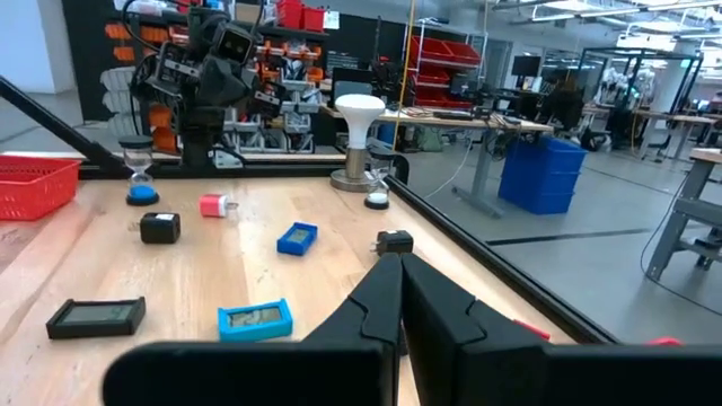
**sideways + vertical offset from gripper axis to the small black timer at (84,319)
Reply in plain English.**
244 millimetres left and 141 millimetres down to line up with the small black timer at (84,319).

**How far off is the small black timer at (84,319) from whoever took this picture? Reply in plain English.**
Approximately 304 millimetres.

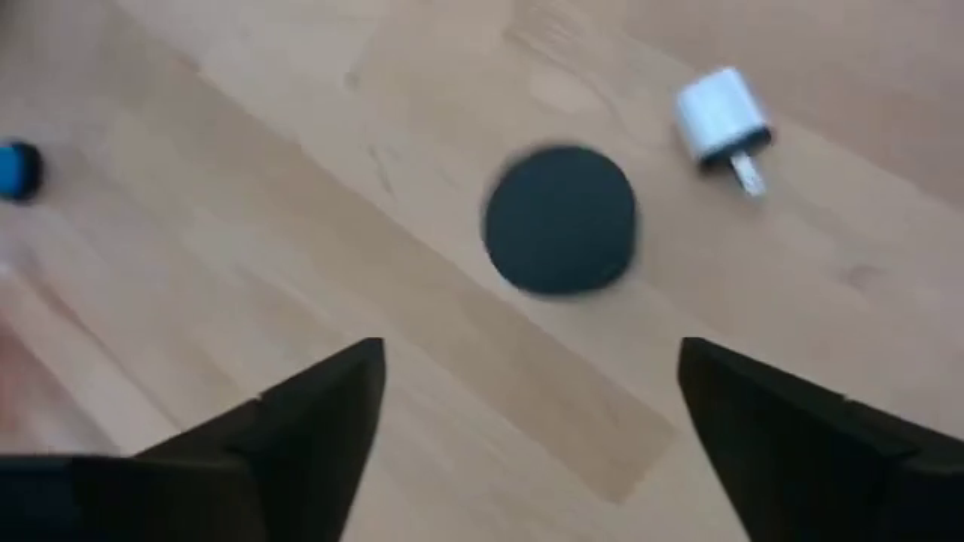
**sideways + vertical offset from gripper axis to the white plug at (725,127)
Reply in plain English.**
83 millimetres right and 43 millimetres up to line up with the white plug at (725,127).

**How far off is the white plug at (725,127) from whoever took this picture? Reply in plain English.**
Approximately 191 millimetres.

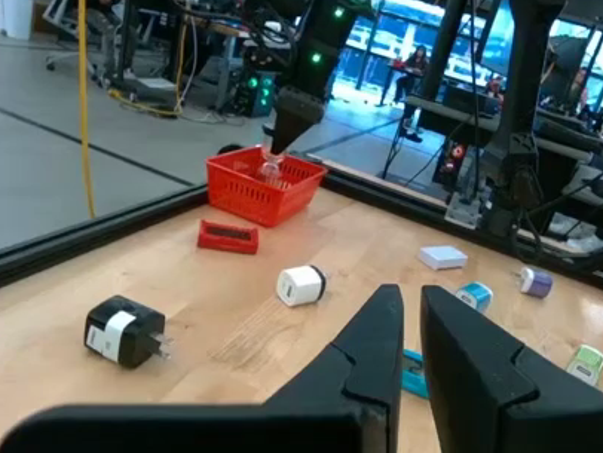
**How far off is the white plug at (299,288) from whoever took this picture? Reply in plain English.**
Approximately 431 millimetres.

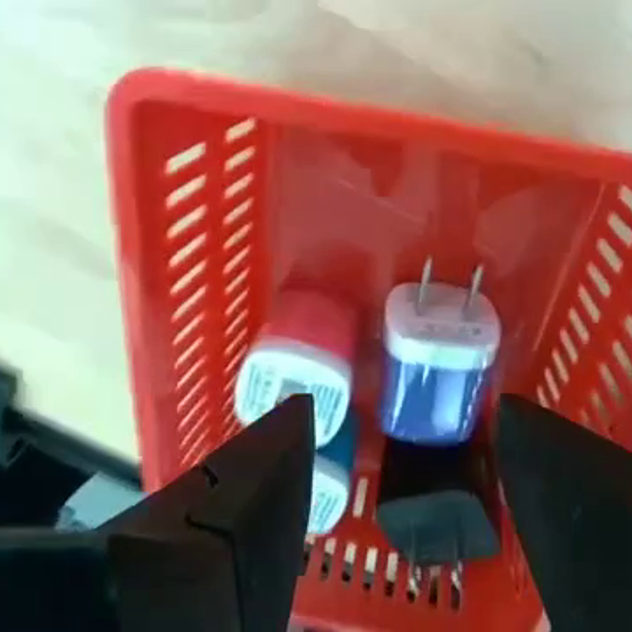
**How far off is the black adapter at (434,517) from whoever took this picture? Reply in plain English.**
Approximately 161 millimetres.

